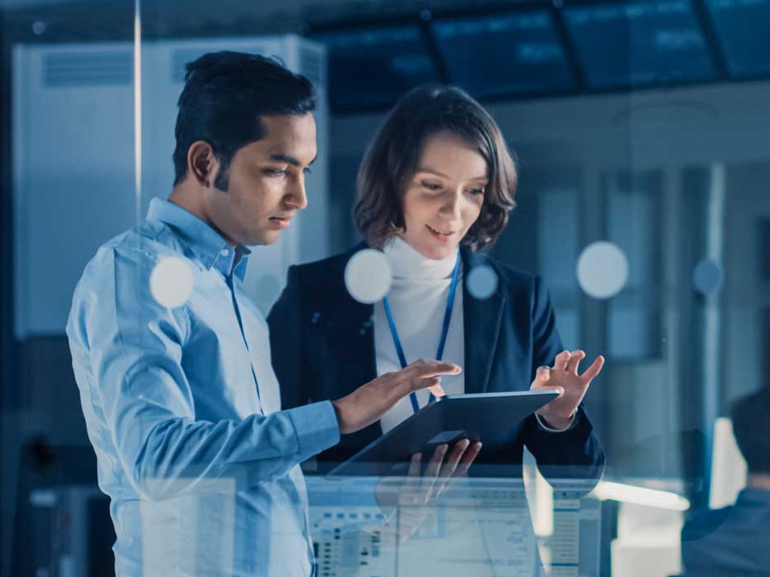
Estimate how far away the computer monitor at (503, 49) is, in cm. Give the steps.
Edge pixels: (441, 61), (564, 49)
Real span ≈ 30.6 cm
Span in the image = sqrt((564 - 441)^2 + (61 - 49)^2) = 124 px
Focal length ≈ 1470 px
Distance from the camera = focal length * real span / span in the image = 1470 * 30.6 / 124 = 362.8 cm
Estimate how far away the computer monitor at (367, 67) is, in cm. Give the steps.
Edge pixels: (326, 88), (434, 60)
Real span ≈ 28.7 cm
Span in the image = sqrt((434 - 326)^2 + (88 - 60)^2) = 112 px
Distance from the camera = focal length * real span / span in the image = 1470 * 28.7 / 112 = 376.7 cm
